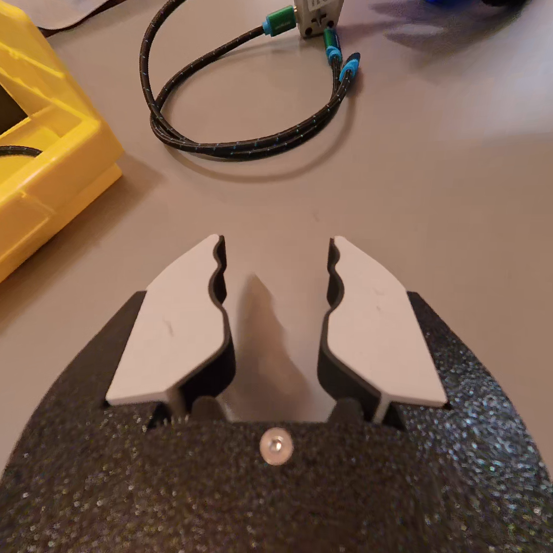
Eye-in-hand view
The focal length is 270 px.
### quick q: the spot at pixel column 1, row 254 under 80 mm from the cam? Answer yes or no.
No

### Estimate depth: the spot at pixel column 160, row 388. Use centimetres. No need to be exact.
6

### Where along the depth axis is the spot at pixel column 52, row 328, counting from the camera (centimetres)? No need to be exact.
17

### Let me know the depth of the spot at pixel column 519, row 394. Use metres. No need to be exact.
0.14

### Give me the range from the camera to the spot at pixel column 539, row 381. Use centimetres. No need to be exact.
14

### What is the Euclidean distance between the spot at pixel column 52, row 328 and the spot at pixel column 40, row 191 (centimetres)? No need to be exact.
8

